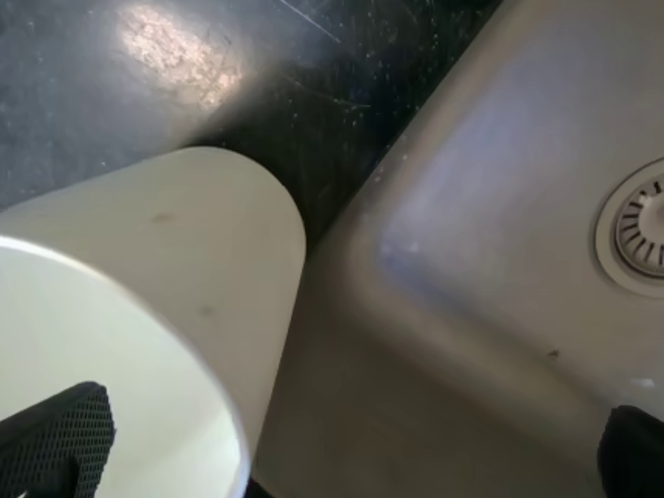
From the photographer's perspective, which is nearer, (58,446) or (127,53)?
(58,446)

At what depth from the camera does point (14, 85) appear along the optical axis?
0.164 metres

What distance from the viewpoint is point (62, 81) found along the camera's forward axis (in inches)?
6.29

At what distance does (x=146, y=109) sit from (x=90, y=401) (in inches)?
3.87

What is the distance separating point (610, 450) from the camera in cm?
9.4

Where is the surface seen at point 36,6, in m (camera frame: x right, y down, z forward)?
(-0.086, -0.071, 0.150)

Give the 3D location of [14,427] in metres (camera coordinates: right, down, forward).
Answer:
(-0.047, 0.026, 0.077)

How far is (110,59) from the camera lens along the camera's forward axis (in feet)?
0.505

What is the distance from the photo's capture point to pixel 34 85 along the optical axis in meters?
0.162

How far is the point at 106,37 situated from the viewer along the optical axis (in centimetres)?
15.1

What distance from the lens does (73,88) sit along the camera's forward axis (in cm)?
16.1

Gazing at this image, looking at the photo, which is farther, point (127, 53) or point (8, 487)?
point (127, 53)

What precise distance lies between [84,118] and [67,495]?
119 mm

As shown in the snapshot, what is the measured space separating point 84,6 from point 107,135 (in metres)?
0.038

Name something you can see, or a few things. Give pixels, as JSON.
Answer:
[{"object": "white cup", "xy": [95, 348]}]

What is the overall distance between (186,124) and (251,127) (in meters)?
0.021

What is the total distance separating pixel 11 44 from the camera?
0.157 metres
